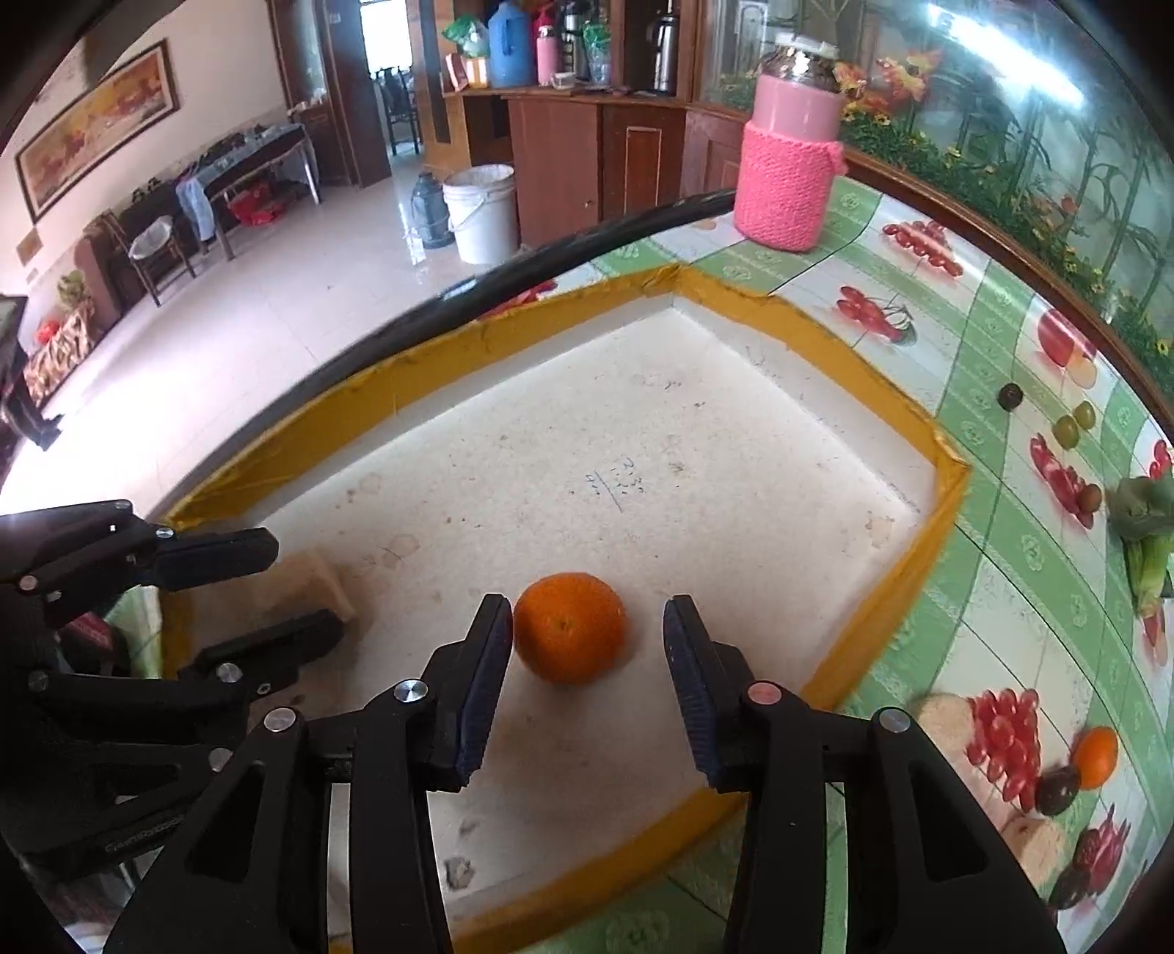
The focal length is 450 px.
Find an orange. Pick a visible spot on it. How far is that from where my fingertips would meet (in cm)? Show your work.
Where the fingertips would meet: pixel (587, 614), depth ≈ 12.9 cm
Orange: pixel (569, 617), depth ≈ 12.2 cm
Ahead = object depth - fingertip depth = 12.2 - 12.9 = -0.7 cm
Right of the fingertips ≈ -0.5 cm
Down from the fingertips ≈ -0.1 cm
Distance = √(ahead² + right² + down²) = √((-0.7)² + (-0.5)² + (-0.1)²) = 0.9 cm
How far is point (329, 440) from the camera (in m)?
0.172
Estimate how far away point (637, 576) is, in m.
0.160
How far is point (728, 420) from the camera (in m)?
0.199
